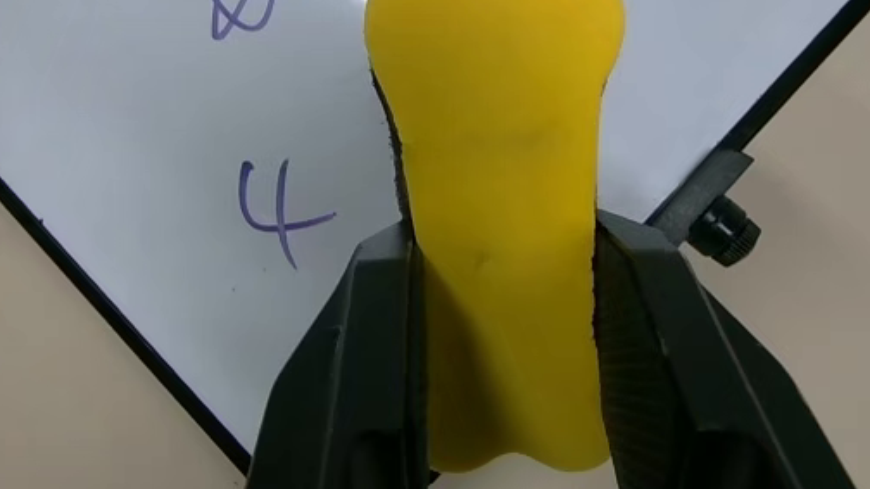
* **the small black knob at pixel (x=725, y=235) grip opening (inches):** 0.5
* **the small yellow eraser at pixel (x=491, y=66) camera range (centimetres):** 8.6
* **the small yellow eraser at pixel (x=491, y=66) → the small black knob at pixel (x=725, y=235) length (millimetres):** 88
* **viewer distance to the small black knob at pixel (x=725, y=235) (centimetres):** 14.8
